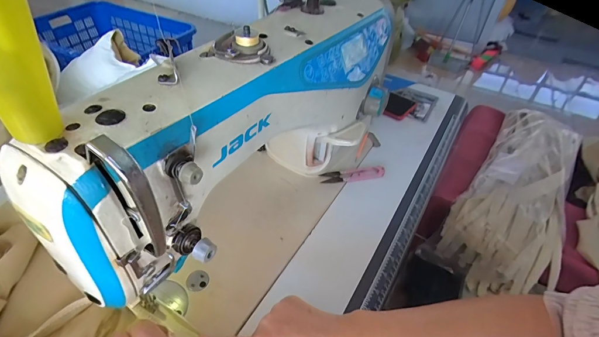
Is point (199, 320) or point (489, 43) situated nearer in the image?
point (199, 320)

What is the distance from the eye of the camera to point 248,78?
273 millimetres

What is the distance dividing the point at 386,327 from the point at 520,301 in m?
0.143

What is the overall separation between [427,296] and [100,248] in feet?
3.174

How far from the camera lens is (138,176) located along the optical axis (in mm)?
174

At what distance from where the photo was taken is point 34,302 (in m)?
0.295

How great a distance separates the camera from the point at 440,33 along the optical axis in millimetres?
2184

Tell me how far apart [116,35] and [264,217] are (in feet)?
2.090

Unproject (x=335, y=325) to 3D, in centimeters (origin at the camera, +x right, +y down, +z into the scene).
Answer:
(3.0, 13.3, 27.8)

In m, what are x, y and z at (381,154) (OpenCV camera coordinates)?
(0.138, -0.023, 0.553)

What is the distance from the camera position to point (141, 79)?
0.260m

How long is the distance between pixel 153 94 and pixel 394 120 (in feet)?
1.550

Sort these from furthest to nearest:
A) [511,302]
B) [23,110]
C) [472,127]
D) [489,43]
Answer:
[489,43], [472,127], [511,302], [23,110]

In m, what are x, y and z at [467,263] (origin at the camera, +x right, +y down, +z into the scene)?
(0.361, 0.204, 0.703)

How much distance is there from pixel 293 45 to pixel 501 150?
27.39 inches

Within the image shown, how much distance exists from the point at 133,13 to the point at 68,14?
1.329 feet

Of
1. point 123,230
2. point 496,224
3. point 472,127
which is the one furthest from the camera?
point 472,127

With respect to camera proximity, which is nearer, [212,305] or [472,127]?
[212,305]

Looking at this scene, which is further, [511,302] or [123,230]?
[511,302]

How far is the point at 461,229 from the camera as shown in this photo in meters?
0.680

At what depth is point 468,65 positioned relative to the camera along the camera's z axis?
88.74 inches

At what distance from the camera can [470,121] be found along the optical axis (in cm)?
95.2

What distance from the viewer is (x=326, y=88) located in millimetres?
351
